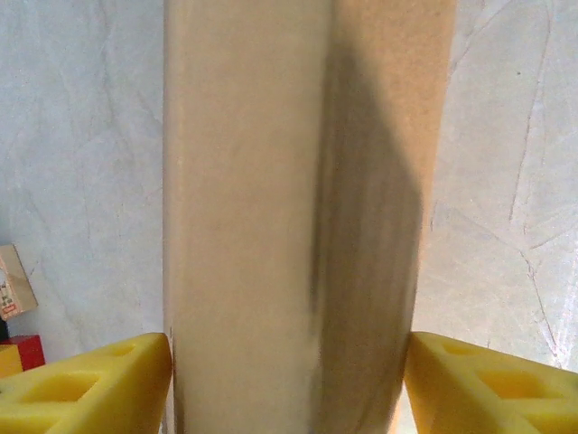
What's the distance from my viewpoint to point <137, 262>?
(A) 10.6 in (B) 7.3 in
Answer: A
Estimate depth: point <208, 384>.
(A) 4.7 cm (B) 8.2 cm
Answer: B
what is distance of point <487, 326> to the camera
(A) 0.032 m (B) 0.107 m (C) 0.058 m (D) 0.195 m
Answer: D
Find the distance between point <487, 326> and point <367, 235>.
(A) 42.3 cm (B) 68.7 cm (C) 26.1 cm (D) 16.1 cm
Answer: D
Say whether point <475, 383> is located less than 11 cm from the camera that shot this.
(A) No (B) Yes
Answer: B
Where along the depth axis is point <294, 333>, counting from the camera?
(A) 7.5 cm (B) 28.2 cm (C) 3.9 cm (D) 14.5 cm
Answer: A
